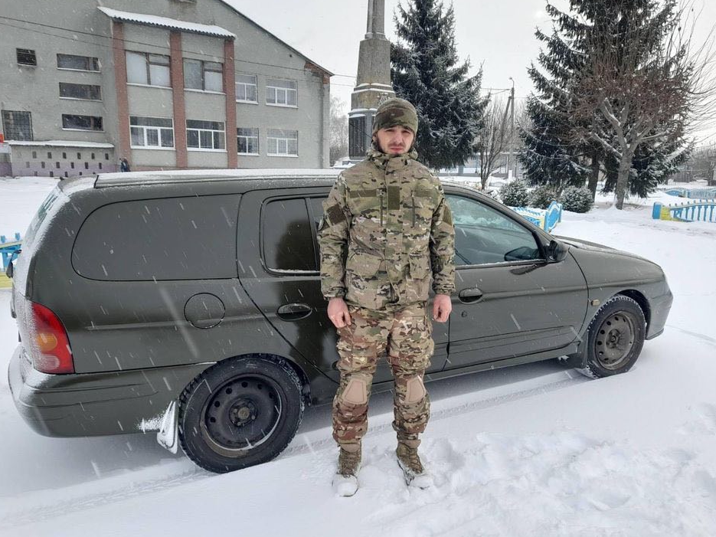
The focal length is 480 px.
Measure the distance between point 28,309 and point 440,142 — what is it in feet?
78.7

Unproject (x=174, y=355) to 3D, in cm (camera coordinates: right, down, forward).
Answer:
(-91, 43, 242)

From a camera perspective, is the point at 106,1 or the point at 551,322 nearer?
the point at 551,322

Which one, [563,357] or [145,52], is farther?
[145,52]

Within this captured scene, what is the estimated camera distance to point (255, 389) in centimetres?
266

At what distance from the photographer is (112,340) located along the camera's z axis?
231cm

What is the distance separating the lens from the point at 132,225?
94.4 inches

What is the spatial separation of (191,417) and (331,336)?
0.85 meters

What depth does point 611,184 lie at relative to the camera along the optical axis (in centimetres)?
2332

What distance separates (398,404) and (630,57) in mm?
20544

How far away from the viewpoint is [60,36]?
25.5m

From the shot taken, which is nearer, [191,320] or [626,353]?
[191,320]

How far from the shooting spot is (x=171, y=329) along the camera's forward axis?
7.89ft

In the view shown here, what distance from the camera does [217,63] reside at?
27.2 meters

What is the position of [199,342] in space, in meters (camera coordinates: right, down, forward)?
(-0.80, 0.37, 2.45)

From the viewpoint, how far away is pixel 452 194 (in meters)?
3.20

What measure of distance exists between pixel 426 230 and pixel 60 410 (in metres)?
1.93

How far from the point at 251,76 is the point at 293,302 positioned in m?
28.8

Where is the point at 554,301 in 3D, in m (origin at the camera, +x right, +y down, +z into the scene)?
(1.40, 0.24, 3.46)

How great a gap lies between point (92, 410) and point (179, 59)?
27.8 m

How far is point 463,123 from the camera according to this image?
2483cm

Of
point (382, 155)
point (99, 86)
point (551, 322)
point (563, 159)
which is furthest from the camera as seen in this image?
point (99, 86)

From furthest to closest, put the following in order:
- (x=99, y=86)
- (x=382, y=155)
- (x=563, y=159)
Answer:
(x=99, y=86) → (x=563, y=159) → (x=382, y=155)
